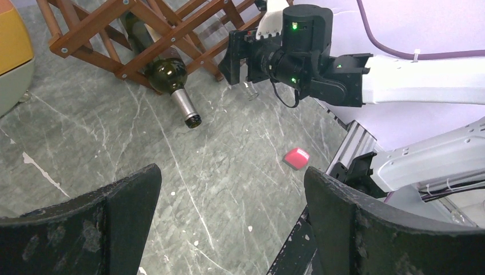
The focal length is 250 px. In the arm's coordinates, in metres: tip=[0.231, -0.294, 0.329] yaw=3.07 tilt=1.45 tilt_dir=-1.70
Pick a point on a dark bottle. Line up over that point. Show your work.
Dark bottle: at (166, 72)
Where the gripper would land: (158, 243)
Gap right in the image ≈ -0.049 m, ignoring height (the point only appears right of the landing spot because of the viewpoint)
Gap up in the image ≈ 0.263 m
Image right, in the arm's axes = (cos(yaw), sin(yaw)) = (cos(3.07), sin(3.07)) = (-0.997, 0.072)
Image up, in the arm's axes = (-sin(yaw), cos(yaw)) = (-0.072, -0.997)
Move = gap right × image right + gap up × image up = -0.049 × (-0.997, 0.072) + 0.263 × (-0.072, -0.997) = (0.030, -0.266) m
Target = tip + move = (0.231, -0.294) + (0.030, -0.266) = (0.261, -0.560) m
Distance to move = √(0.030² + (-0.266)²) = 0.268 m
Lined up to begin with (within 0.02 m)? 0.268 ≥ 0.02, so no
